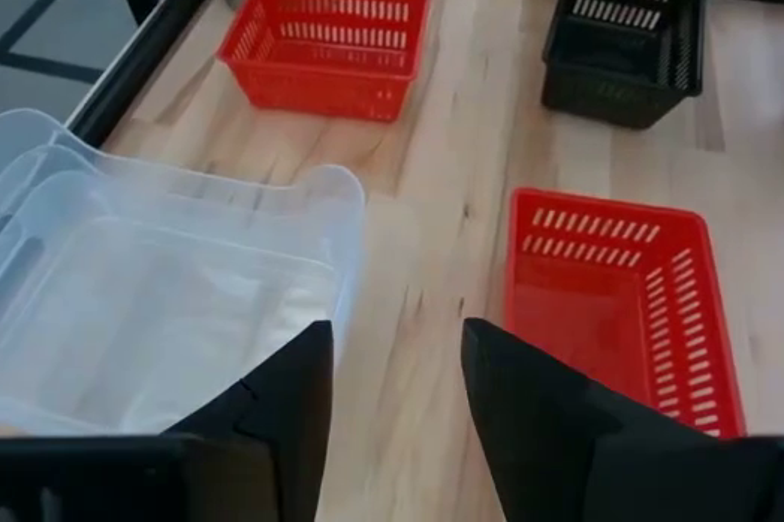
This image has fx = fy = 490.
### Is the red basket at <614, 304> right of the gripper or left of it?
In the photo, the red basket at <614, 304> is found to the right of the gripper.

### How far off is the red basket at <614, 304> from whoever took this picture?
The red basket at <614, 304> has a depth from the camera of 32.1cm.

